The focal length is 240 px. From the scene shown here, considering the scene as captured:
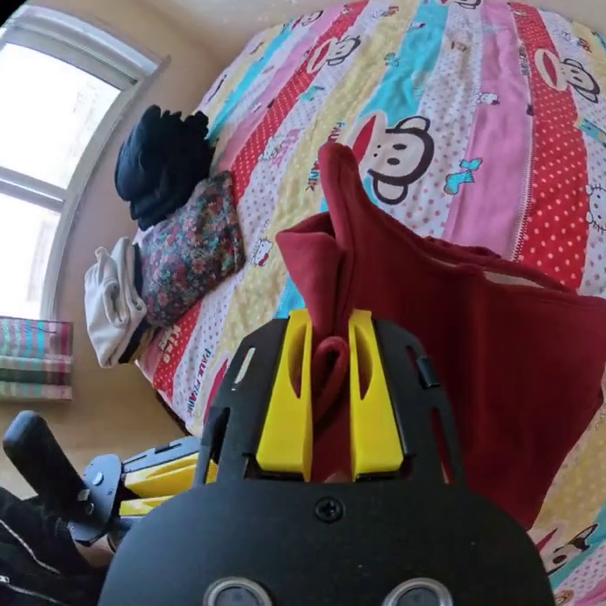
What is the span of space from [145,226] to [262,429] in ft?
3.059

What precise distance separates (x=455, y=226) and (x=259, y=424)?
36.9 centimetres

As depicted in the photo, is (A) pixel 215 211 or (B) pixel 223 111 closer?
(A) pixel 215 211

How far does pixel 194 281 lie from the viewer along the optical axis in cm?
53.9

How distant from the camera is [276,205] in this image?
1.632 feet

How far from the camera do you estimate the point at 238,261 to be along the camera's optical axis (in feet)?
1.690

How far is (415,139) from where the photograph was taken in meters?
0.354

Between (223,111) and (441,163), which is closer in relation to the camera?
(441,163)

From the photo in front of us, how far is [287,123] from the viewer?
0.536m

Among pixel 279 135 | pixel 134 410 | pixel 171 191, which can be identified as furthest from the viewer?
pixel 134 410

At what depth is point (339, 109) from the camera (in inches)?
17.86

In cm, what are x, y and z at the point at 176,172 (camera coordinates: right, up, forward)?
(-38.7, 39.1, 63.6)

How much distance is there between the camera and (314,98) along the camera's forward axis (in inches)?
20.05

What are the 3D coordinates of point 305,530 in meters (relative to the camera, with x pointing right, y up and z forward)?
(-0.001, -0.047, 0.038)

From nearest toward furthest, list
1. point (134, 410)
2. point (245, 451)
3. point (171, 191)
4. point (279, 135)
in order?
1. point (245, 451)
2. point (279, 135)
3. point (171, 191)
4. point (134, 410)

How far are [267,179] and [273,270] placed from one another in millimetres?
229

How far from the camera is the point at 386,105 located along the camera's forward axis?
39.5cm

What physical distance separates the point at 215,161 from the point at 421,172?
2.097ft

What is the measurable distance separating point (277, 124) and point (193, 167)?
29.5cm

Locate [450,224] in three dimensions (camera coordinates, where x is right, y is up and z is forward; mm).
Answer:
(215, 120, 314)

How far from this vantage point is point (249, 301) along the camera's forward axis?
481mm

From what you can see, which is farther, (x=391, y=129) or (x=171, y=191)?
(x=171, y=191)

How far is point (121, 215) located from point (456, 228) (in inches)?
65.92
